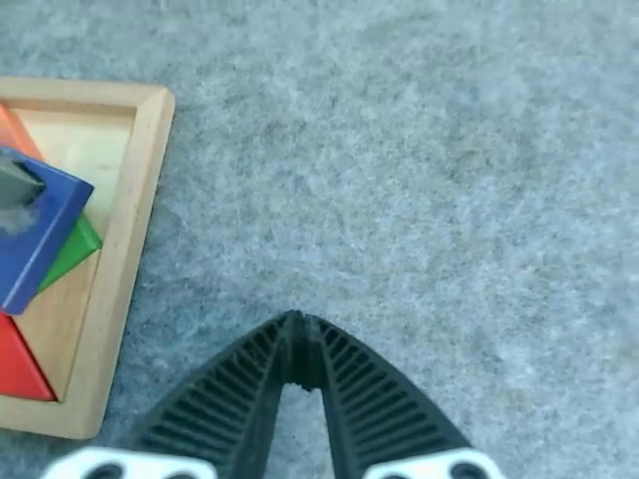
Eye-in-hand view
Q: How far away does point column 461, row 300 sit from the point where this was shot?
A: Maybe 6 inches.
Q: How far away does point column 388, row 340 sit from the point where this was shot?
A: Maybe 6 inches.
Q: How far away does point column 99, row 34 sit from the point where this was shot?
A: Maybe 7 inches.
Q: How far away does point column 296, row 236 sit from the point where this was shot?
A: Maybe 6 inches.
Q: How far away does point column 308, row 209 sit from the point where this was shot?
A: Maybe 6 inches.
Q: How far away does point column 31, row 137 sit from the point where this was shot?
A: Maybe 7 inches.
